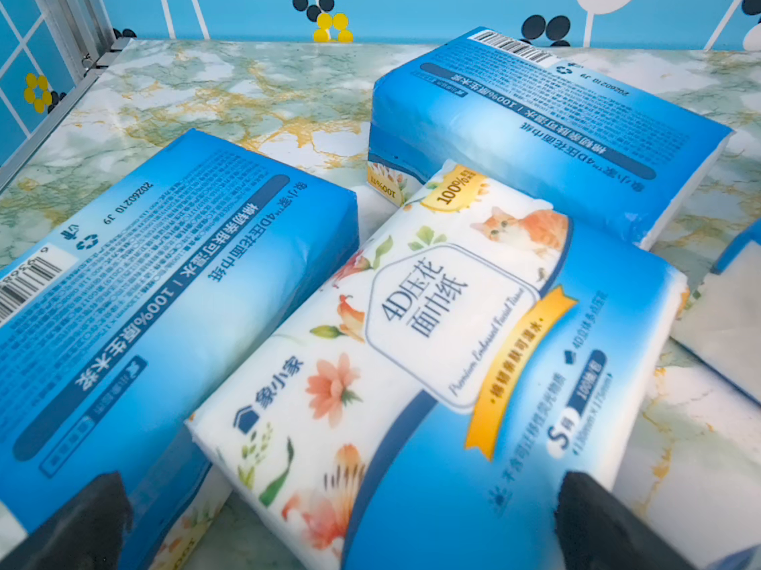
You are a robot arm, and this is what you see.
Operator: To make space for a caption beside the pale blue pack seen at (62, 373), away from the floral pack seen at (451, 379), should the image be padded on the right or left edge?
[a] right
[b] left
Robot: b
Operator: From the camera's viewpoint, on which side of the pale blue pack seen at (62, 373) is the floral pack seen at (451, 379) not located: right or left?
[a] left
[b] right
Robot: a
